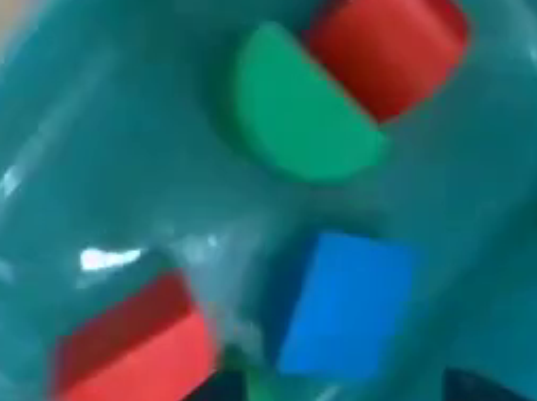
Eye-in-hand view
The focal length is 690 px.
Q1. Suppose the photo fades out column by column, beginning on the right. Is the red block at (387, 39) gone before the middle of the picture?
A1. yes

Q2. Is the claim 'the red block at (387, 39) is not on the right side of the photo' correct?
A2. no

